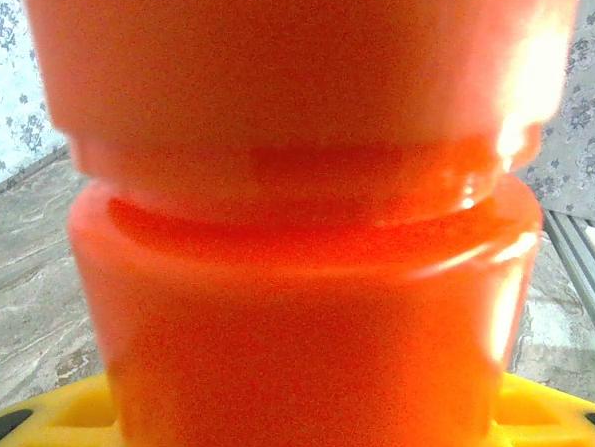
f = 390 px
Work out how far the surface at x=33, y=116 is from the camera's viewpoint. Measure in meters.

Approximately 0.512 m

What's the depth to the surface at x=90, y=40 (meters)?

Approximately 0.044 m

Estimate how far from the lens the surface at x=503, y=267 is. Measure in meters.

Approximately 0.052 m

